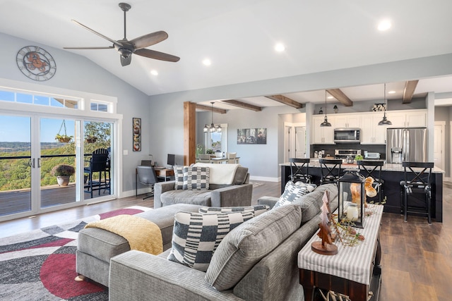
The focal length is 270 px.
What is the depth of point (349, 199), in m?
1.783
